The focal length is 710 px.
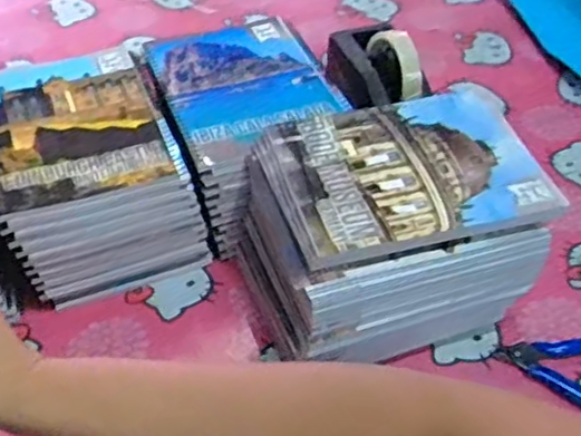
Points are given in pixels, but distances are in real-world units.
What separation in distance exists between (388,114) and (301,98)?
0.091 metres

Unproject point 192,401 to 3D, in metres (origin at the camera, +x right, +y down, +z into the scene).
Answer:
(-0.051, 0.095, 0.366)

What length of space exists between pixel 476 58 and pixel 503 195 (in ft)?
1.451

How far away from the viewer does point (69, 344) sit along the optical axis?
0.612 metres

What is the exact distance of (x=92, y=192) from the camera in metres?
0.566

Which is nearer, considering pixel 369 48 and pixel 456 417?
pixel 456 417

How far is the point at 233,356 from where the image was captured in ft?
1.940

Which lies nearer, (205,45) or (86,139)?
(86,139)

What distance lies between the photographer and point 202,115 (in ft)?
2.078

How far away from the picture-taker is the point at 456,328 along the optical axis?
1.956ft

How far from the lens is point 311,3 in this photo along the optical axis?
3.370 ft

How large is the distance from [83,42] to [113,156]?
388 mm

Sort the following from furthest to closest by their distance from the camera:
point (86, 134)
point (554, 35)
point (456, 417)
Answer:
point (554, 35) → point (86, 134) → point (456, 417)

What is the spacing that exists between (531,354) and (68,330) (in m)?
0.402

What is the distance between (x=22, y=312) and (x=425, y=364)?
35.2 centimetres

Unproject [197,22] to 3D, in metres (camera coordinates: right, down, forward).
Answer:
(-0.125, -0.264, 0.964)

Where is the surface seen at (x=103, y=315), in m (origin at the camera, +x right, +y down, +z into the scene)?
(-0.166, 0.086, 0.626)

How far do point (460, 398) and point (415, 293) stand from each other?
186mm

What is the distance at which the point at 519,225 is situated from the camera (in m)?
0.541

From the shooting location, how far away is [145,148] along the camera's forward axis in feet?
1.973

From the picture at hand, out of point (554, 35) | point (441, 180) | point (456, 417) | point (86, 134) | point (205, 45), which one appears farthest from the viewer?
point (554, 35)

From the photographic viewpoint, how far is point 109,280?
2.100ft

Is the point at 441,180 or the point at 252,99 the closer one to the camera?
the point at 441,180
